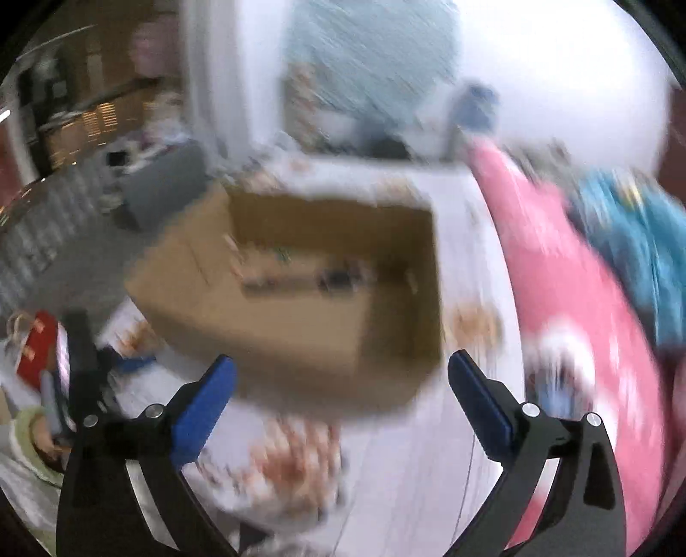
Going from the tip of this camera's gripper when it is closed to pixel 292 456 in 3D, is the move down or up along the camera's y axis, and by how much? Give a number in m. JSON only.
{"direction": "down", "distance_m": 0.123}

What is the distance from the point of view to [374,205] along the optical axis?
0.307 m

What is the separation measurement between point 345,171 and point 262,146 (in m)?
1.340

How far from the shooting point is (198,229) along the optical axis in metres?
0.299

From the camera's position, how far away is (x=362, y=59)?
146.6 cm

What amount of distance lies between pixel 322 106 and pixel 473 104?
3.969ft

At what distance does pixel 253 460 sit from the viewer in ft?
0.644

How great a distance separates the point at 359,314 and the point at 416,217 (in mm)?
136

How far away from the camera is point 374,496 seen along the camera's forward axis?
17.3 centimetres

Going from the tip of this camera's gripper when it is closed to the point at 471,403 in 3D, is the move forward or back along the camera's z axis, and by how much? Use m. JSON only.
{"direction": "back", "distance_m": 0.046}

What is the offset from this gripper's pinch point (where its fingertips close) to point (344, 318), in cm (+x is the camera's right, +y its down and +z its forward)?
(0.3, 0.4, 17.7)

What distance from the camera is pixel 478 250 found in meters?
0.370

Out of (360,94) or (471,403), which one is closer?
(471,403)

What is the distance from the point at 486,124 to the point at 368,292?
1.868 metres

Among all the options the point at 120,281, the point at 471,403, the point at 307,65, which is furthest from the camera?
the point at 307,65

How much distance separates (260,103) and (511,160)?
5.671 ft

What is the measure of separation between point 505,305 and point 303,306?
10.12 inches

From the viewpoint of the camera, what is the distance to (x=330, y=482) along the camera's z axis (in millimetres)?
185

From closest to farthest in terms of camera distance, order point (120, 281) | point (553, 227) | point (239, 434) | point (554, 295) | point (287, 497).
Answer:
1. point (287, 497)
2. point (239, 434)
3. point (554, 295)
4. point (553, 227)
5. point (120, 281)

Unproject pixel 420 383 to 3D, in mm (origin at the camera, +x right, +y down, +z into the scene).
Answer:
(48, 59, 143)

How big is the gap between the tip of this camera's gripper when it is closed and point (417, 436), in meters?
0.152

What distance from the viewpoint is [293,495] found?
0.174 m

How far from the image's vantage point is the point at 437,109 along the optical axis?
63.60 inches

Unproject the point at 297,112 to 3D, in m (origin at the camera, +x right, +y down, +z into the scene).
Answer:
(-0.332, -1.334, 1.729)

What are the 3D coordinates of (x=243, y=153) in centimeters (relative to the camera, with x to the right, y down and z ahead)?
(-72.8, -98.0, 171.9)

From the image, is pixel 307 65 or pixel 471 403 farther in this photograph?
pixel 307 65

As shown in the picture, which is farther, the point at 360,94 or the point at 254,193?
the point at 360,94
